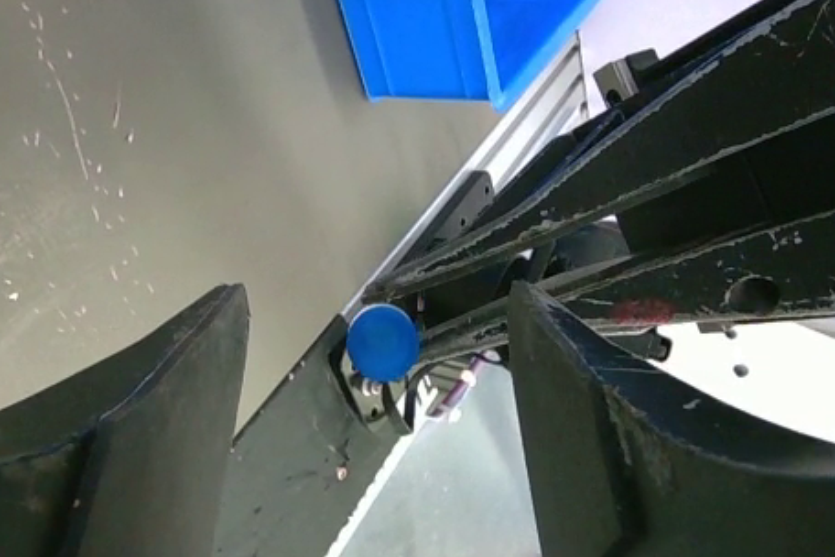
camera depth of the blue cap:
13 centimetres
